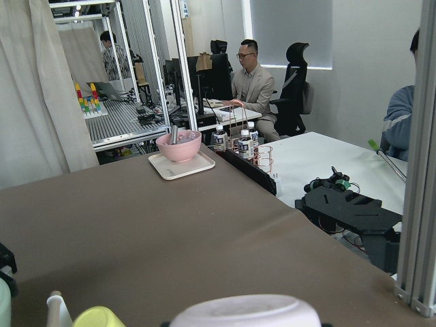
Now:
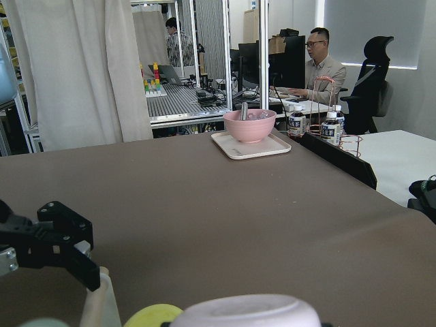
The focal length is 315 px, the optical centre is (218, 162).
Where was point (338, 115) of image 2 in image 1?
[251, 131]
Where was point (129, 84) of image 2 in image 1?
[67, 113]
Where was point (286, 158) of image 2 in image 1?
[210, 173]
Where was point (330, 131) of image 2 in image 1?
[245, 146]
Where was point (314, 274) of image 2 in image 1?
[219, 269]
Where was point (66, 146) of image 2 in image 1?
[11, 178]
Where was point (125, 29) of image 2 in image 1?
[57, 62]
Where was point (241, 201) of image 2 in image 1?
[171, 218]
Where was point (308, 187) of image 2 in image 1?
[225, 198]
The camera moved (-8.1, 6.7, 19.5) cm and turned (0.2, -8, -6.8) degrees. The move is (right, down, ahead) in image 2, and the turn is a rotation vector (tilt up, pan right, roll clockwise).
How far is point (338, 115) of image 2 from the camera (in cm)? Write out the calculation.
In image 1: (251, 131)
Lens distortion: small
Without the rotation = (251, 131) rotated by (-0.2, 8, 6.8) degrees = (300, 138)
Parallax in x = 300 - 338 = -38 px
Pixels from centre = 300 - 218 = 82 px
Depth = (focal length * move right - pixels from centre * move ahead) / parallax = (315 * (-8.1) - 82 * 19.5) / (-38) = (-2551.5 - 1599) / (-38) = -4150.5 / (-38) = 109.2 cm
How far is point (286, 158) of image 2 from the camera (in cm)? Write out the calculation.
In image 1: (210, 173)
Lens distortion: small
Without the rotation = (210, 173) rotated by (-0.2, 8, 6.8) degrees = (253, 176)
Parallax in x = 253 - 286 = -33 px
Pixels from centre = 253 - 218 = 35 px
Depth = (focal length * move right - pixels from centre * move ahead) / parallax = (315 * (-8.1) - 35 * 19.5) / (-33) = (-2551.5 - 682.5) / (-33) = -3234 / (-33) = 98.0 cm
